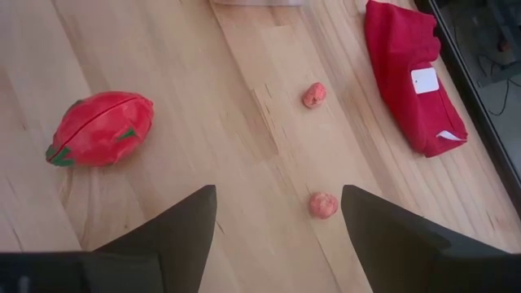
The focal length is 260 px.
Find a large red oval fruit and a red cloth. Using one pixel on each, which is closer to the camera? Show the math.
Large red oval fruit: at (106, 124), depth ≈ 17.1 cm
Red cloth: at (402, 43), depth ≈ 35.2 cm
Depths: 17.1 < 35.2
Answer: large red oval fruit
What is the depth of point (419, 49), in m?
0.335
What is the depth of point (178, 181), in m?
0.227
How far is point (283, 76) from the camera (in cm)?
30.1
